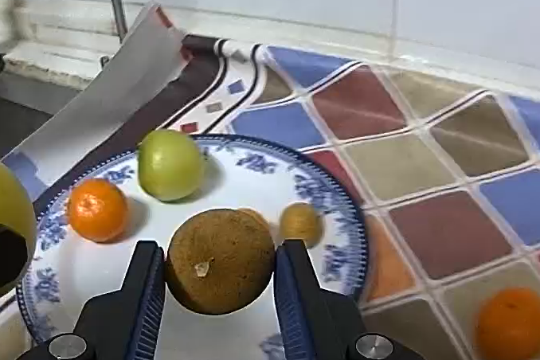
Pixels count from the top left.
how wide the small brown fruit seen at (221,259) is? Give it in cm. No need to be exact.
About 3 cm.
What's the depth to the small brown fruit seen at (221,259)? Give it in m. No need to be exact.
Close to 0.11 m.
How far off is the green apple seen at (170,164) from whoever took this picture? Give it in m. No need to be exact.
It's about 0.32 m away.
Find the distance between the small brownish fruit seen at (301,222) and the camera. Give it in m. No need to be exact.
Close to 0.29 m.
